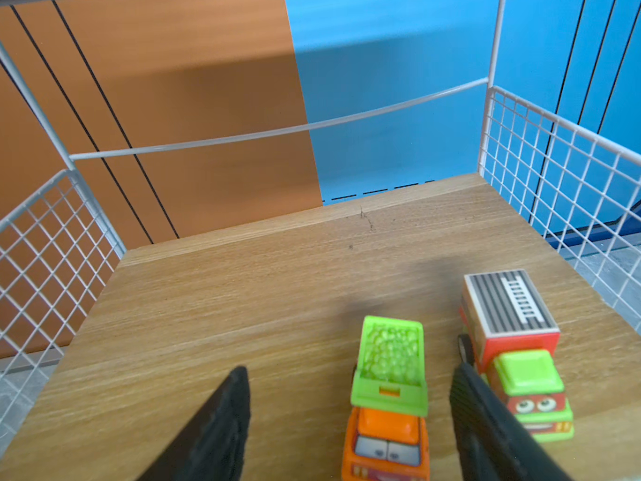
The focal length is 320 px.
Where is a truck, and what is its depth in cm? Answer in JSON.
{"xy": [386, 437], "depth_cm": 10.2}
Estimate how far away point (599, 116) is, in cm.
42.9
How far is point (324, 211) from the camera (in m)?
0.253
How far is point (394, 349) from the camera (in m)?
0.121
